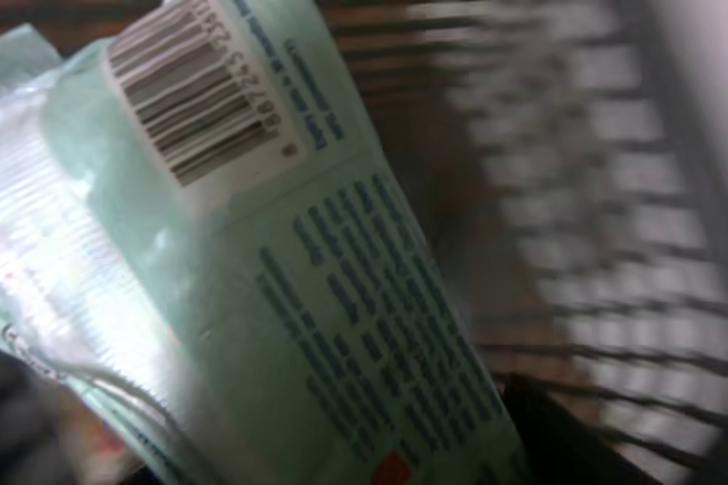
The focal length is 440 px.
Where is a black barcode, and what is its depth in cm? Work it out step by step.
Position in the image: (196, 108)
Endpoints: (140, 124), (227, 66)
Span in pixels = sqrt((227 - 140)^2 + (124 - 66)^2) = 105 px
Actual span: about 1.5 cm
Distance from the camera = focal length * actual span / span in pixels = 440 * 1.5 / 105 = 6.3 cm
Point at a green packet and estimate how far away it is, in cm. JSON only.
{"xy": [196, 267], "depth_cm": 6.2}
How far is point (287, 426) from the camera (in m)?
0.06
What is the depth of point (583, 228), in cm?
29.7
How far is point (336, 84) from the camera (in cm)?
6.6
